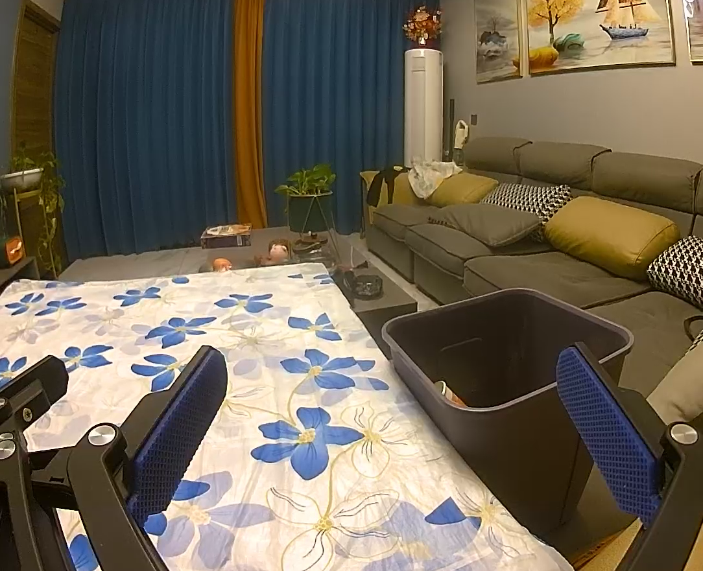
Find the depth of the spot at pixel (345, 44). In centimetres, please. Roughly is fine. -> ~319 cm.
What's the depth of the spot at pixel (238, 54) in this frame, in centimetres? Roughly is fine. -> ~297 cm.
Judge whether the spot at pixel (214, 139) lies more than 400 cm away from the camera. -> No.
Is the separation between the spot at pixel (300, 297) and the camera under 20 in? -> No.
